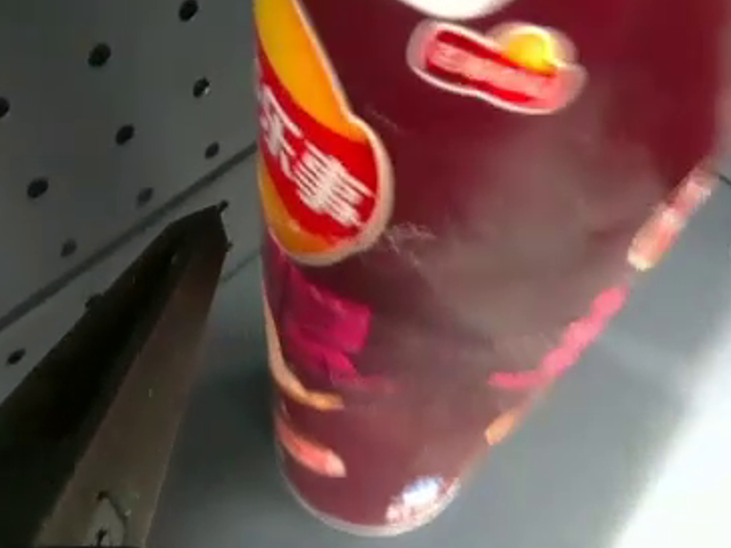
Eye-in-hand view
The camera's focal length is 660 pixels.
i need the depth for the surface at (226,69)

approximately 6.6 in

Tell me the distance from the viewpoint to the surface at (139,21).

approximately 5.4 in

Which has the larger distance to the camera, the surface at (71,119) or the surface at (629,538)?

the surface at (629,538)

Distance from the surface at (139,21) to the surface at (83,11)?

approximately 0.5 in

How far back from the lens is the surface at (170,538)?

approximately 7.1 in

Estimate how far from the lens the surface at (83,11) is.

approximately 4.9 in

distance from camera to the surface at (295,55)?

approximately 3.1 in

